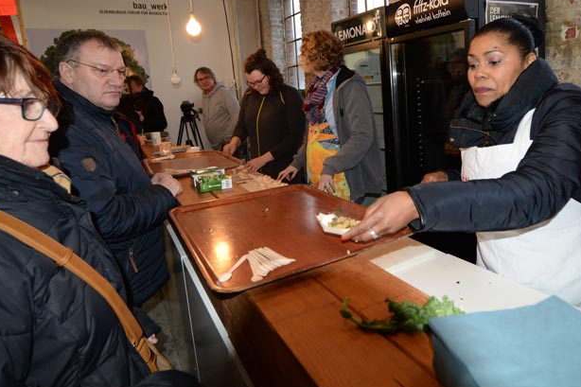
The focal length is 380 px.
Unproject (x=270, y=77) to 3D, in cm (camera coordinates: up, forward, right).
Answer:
(108, 354, -19)

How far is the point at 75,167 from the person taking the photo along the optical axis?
1.58 meters

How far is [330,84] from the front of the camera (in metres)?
2.76

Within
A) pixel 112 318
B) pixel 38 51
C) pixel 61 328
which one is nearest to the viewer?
pixel 61 328

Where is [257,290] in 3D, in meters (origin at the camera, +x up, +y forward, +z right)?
(-0.30, 1.18, -0.10)

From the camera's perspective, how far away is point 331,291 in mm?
1155

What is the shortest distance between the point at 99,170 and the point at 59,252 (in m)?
0.85

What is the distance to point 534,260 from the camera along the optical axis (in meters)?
1.50

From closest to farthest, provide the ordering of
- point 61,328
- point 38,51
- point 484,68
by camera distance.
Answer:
point 61,328
point 484,68
point 38,51

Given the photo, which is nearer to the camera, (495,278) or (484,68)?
(495,278)

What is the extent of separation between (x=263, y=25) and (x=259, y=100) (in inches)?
234

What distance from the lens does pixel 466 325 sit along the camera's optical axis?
0.70m

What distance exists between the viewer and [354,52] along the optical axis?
14.5 ft

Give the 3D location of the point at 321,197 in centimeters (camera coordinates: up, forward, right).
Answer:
(-2, 205, 16)

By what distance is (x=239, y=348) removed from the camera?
1.24m

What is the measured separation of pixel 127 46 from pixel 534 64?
8296 mm

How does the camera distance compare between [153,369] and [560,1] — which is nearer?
[153,369]

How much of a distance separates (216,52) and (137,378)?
895cm

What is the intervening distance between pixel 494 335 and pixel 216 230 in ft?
3.93

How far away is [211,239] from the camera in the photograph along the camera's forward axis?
5.13 feet

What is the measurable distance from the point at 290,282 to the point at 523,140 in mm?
1001

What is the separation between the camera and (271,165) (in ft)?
12.4

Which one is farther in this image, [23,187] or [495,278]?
[495,278]
